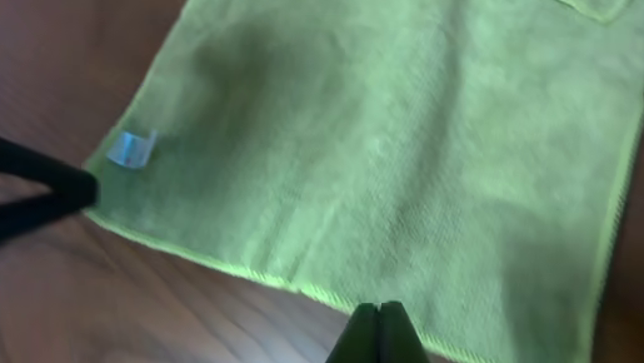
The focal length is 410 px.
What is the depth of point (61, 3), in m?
0.32
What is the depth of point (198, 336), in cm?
19.8
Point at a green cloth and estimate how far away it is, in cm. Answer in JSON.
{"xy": [390, 105], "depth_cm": 21.2}
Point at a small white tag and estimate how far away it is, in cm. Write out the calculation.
Position in the image: (129, 152)
Opposite edges: (117, 140), (151, 153)
Span in the image = √((151 − 117)² + (153 − 140)²) = 36 px
Real span ≈ 2.3 cm
Distance = focal length × real span / span in the image = 410 × 2.3 / 36 = 26.2 cm
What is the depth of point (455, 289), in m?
0.17
